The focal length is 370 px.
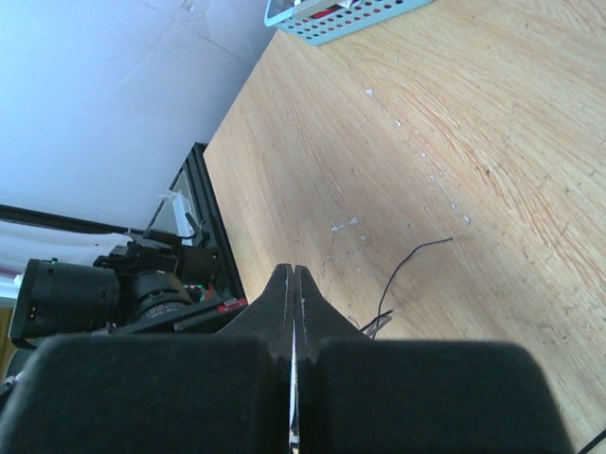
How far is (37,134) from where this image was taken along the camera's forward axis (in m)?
0.678

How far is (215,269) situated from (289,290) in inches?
19.82

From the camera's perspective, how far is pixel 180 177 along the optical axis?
2.740ft

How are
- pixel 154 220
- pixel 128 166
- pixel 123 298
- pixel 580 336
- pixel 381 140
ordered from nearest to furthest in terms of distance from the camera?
pixel 580 336 < pixel 123 298 < pixel 381 140 < pixel 128 166 < pixel 154 220

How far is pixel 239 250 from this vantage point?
0.586m

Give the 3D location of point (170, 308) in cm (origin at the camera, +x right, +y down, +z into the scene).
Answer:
(-9.4, 5.6, 26.1)

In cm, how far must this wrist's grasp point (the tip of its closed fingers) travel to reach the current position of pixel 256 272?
39.7

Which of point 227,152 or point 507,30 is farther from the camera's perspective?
point 227,152

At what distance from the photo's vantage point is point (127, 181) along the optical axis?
2.683 ft

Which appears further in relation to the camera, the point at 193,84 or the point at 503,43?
the point at 193,84

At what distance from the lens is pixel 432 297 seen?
0.323m

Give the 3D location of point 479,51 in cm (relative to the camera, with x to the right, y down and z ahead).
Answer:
(16.0, -16.3, 33.7)

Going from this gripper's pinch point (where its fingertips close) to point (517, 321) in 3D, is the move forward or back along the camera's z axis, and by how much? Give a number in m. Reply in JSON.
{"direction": "forward", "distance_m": 0.119}

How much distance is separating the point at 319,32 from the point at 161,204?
0.576 meters

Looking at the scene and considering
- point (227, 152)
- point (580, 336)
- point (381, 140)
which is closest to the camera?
point (580, 336)

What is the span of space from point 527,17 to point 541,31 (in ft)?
0.069

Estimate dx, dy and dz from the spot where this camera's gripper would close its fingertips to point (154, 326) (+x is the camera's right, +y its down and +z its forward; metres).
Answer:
(-0.089, 0.043, 0.083)

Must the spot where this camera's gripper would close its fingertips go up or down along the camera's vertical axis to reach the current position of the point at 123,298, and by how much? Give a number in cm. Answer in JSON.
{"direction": "down", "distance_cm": 3.7}

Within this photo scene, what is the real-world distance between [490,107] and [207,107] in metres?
0.595

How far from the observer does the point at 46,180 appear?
746mm

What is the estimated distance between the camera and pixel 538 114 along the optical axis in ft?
0.940

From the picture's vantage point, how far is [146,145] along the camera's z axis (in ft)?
2.546

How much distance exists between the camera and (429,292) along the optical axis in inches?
12.84

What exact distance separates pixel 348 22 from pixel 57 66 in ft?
1.620

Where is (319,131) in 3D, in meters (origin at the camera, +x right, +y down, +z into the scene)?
(0.019, -0.129, 0.492)

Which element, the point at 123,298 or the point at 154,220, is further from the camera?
the point at 154,220

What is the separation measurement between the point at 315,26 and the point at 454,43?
0.194 m
